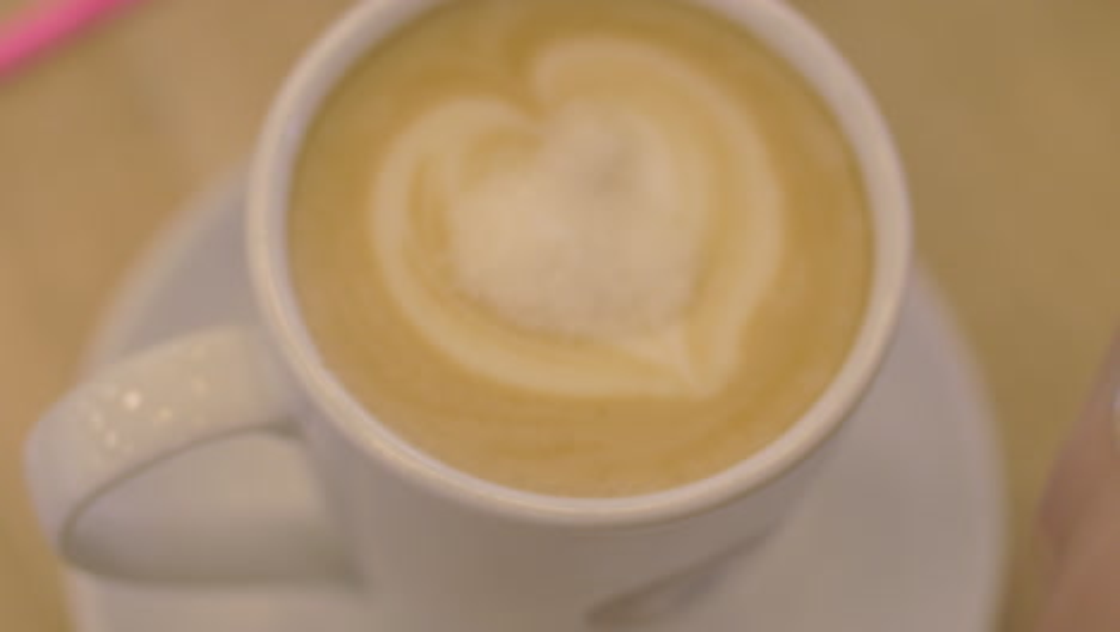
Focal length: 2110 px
Tell me if the latte art heart at (585,226) is beyond 60 cm from the camera. Write 1 for yes and 0 for no.
=> 0
how far away is the coffee cup handle at (156,434) from the camera in this shot
=> around 26.1 cm
The latte art heart at (585,226) and the coffee cup handle at (156,434): distance?
=> around 6.0 cm
Depth of the spot at pixel (1092,479) from the viewer?
=> around 27.0 cm
If I'm looking through this camera, how far away is the spot at pixel (774,61)?
=> around 29.2 cm
I want to know how far the spot at pixel (455,211) is from the camera.
=> around 27.9 cm
Tell me the distance between the spot at pixel (743,183) and the spot at pixel (774,61).
=> around 1.9 cm
If I'm looking through this camera, how far away is the spot at pixel (743,183)?
=> around 28.5 cm
